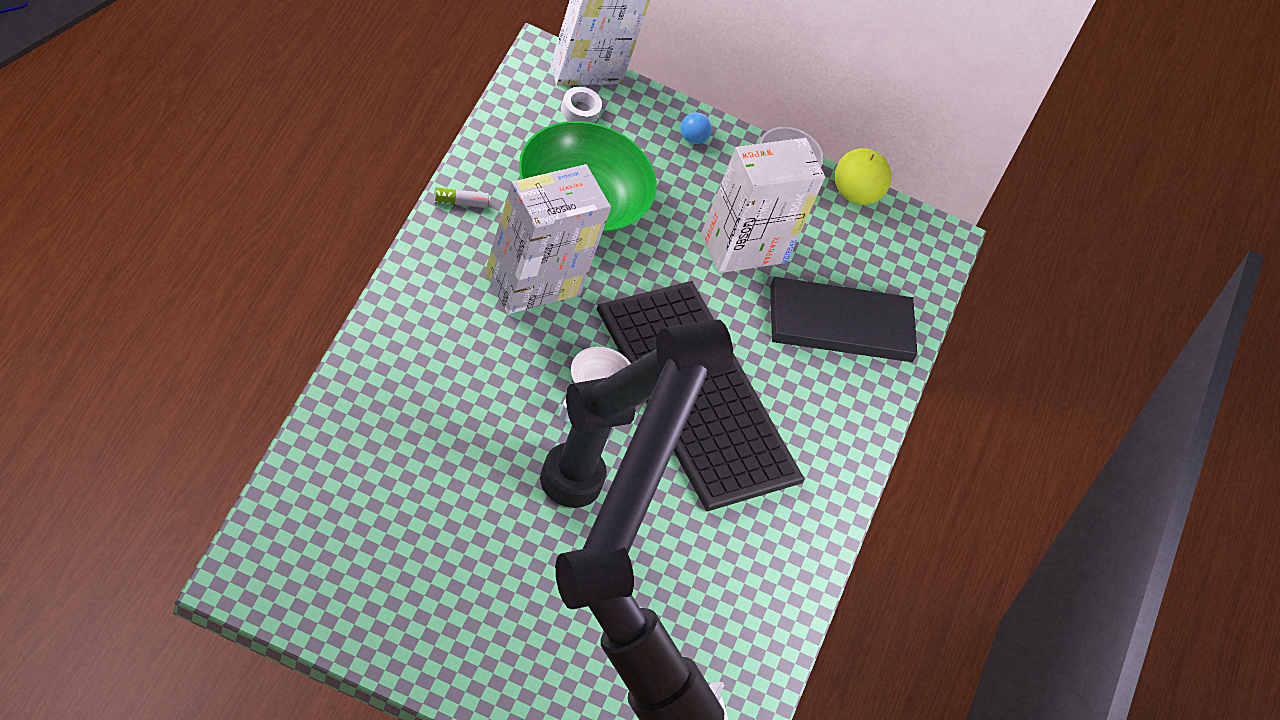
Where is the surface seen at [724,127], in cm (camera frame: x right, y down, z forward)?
(10.9, -29.9, 336.9)

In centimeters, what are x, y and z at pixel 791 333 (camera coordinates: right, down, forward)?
(18.3, -3.2, 316.8)

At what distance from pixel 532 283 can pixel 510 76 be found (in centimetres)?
37.6

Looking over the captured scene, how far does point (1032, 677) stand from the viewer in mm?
3413

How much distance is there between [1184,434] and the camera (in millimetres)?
3108

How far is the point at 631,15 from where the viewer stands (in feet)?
10.71

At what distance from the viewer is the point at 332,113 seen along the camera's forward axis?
4.25m

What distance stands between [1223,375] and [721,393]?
0.60 metres

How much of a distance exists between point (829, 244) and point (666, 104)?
285 millimetres

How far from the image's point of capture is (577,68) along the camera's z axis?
10.908ft

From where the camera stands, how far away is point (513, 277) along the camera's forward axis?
10.065 feet

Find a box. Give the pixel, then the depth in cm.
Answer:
(547, 238), 301.1 cm

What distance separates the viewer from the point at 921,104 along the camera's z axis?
3721 millimetres

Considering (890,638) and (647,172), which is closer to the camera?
(647,172)

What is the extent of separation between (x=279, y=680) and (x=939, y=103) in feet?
4.04

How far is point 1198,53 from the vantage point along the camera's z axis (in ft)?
15.81

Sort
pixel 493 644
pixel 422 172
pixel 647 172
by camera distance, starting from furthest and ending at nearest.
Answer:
pixel 422 172 → pixel 647 172 → pixel 493 644

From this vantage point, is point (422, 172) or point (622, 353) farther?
point (422, 172)
